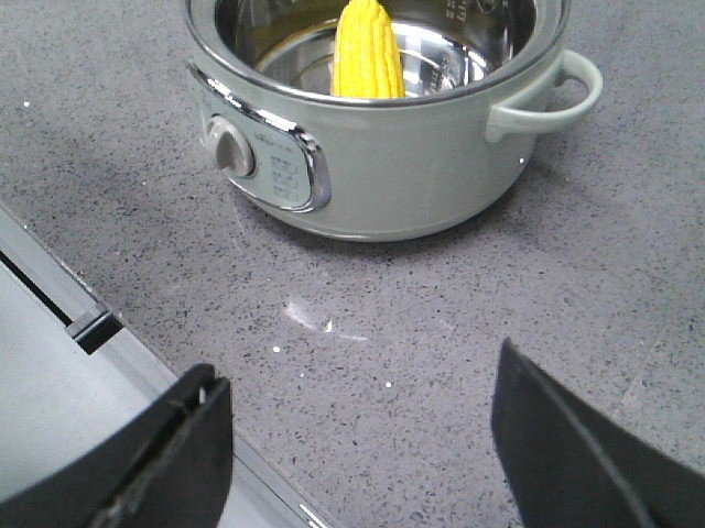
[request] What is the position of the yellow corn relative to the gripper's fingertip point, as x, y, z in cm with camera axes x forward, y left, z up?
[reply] [24.9, -0.9, 16.2]
